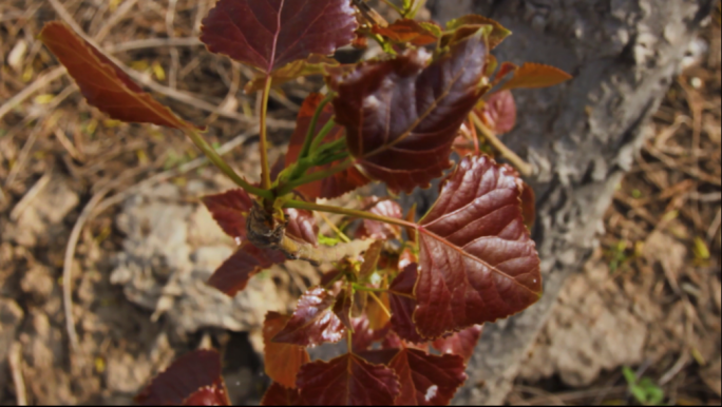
Please give distance of the red leaf at pixel (475, 252) from point (361, 114). 3.3 inches
Give the depth of the green stem at pixel (348, 213) relative to the camera. 9.8 inches
Assess if point (448, 272) is at a larger distance from the camera than point (327, 309). True or false? False
What's the depth to the red leaf at pixel (475, 252)? 10.5 inches
I want to know how far point (361, 114) is from the camera. 8.7 inches
What distance separates point (495, 248) from the camera? 10.4 inches
